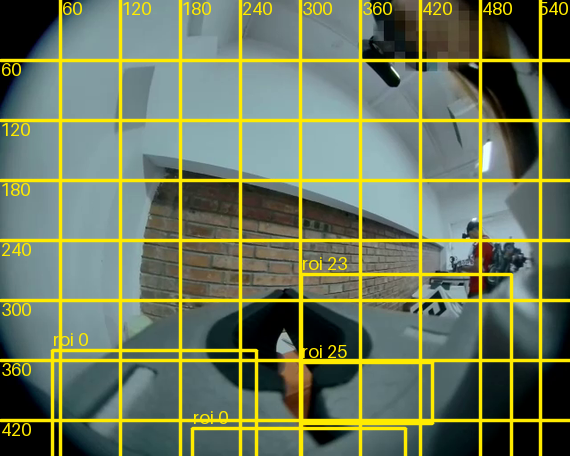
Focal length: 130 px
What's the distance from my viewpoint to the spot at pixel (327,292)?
about 69.6 centimeters
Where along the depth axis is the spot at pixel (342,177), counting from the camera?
about 67.7 centimeters
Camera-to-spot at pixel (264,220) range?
about 61.6 centimeters
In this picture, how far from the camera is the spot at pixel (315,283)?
about 67.3 centimeters
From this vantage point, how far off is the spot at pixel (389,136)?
about 128.3 centimeters
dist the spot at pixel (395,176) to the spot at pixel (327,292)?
about 126.7 centimeters
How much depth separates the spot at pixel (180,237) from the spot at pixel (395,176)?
about 60.6 centimeters
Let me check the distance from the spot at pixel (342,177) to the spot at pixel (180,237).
about 82.2 centimeters
